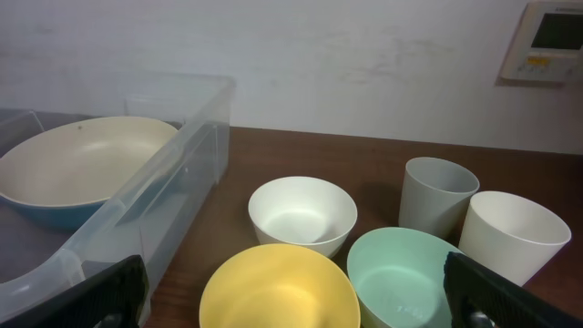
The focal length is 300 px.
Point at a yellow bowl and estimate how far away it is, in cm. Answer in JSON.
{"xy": [278, 287], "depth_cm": 27.9}
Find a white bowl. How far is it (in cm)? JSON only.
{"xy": [302, 209], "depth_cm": 38.0}
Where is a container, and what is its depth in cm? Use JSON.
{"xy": [138, 226], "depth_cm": 21.6}
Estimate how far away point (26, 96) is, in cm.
64.9
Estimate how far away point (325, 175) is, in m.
0.477
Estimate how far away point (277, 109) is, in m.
0.605
